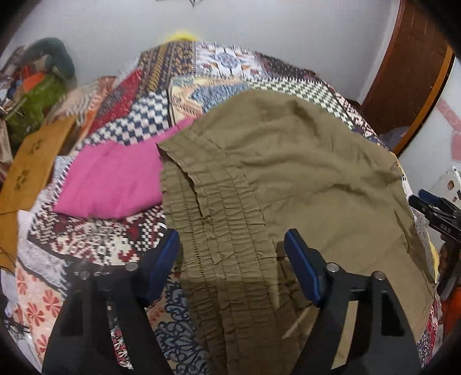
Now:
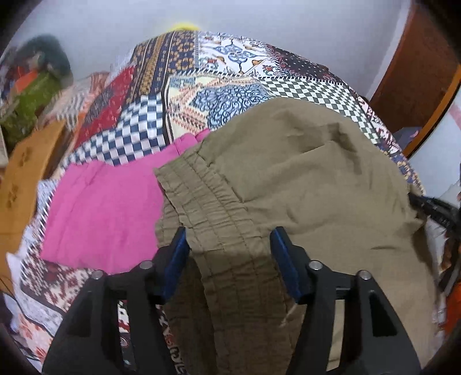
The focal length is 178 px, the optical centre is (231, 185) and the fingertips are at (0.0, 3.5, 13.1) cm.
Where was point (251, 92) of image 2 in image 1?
[237, 89]
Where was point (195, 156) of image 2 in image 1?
[188, 130]
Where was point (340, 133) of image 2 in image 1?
[298, 108]
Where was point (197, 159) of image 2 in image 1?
[190, 132]
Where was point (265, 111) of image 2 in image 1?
[243, 96]
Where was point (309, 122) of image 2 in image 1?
[273, 102]
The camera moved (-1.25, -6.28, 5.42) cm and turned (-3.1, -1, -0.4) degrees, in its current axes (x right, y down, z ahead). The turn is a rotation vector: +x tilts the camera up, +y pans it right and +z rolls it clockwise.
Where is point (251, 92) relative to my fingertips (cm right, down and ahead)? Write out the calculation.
Same point in image 1: (237, 89)
Lens distortion: too large to triangulate
Depth by eye ≈ 24.4 cm
Right of the camera ≈ 3.1 cm
Down from the camera ≈ -14.2 cm
Offset = (right, down, depth) - fingertips = (3.1, -14.2, 24.4) - (0.0, 3.5, 13.1) = (3.1, -17.7, 11.3) cm
Between the fingers? no
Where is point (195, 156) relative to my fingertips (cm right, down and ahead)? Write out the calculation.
Same point in image 1: (188, 130)
Lens distortion: too large to triangulate
Depth by eye ≈ 17.6 cm
Right of the camera = (x - centre x) × depth / focal length = (195 - 231) × 17.6 / 178 = -3.6 cm
Down from the camera = (y - centre y) × depth / focal length = (156 - 185) × 17.6 / 178 = -2.9 cm
Offset = (right, down, depth) - fingertips = (-3.6, -2.9, 17.6) - (0.0, 3.5, 13.1) = (-3.6, -6.4, 4.5) cm
Between the fingers? no
